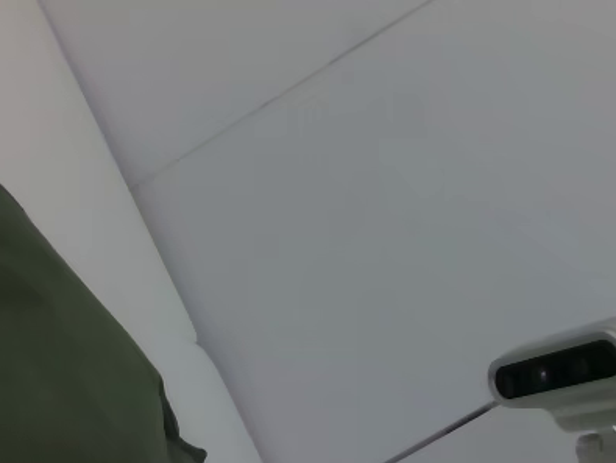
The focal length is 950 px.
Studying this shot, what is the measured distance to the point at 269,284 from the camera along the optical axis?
0.952m

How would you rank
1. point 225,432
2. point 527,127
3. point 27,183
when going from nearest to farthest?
point 27,183
point 225,432
point 527,127

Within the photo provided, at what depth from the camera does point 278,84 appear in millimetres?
1029

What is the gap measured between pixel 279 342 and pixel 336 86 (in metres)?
0.280

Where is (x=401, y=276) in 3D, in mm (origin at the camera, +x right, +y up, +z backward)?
(90, -44, -922)

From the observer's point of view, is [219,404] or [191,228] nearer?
[219,404]

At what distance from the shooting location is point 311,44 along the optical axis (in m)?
1.035

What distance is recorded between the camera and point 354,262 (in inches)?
36.95

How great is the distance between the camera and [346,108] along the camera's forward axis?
100.0cm

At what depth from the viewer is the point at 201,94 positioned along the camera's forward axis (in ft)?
3.438

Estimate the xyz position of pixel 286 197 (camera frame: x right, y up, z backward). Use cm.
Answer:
(-2.3, 3.5, -98.2)

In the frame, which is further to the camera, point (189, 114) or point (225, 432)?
point (189, 114)

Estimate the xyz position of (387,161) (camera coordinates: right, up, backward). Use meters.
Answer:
(0.080, 0.070, -0.967)

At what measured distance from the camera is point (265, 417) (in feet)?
2.961

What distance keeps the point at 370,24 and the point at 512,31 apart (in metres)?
0.146

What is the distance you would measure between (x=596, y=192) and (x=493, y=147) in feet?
0.350

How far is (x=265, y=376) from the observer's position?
36.14 inches

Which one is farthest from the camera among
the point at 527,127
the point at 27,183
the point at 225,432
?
the point at 527,127

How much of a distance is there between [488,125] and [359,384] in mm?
286

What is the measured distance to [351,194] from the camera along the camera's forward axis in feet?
3.165

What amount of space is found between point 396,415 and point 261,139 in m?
0.328

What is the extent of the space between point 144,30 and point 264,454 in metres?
0.506

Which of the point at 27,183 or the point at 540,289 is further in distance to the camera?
the point at 540,289
